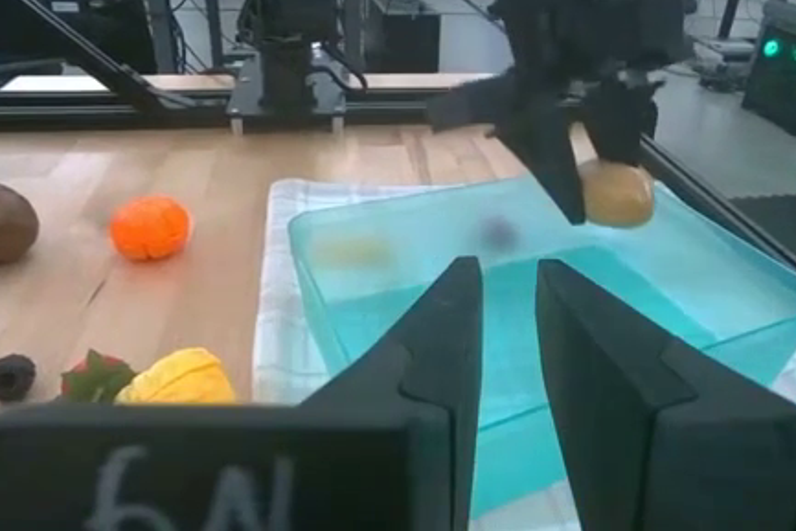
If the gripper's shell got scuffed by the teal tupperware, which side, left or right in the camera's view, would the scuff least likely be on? Left.
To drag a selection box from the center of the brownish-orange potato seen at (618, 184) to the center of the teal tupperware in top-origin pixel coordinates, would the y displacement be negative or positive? Positive.
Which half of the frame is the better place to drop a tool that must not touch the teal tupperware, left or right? Left.
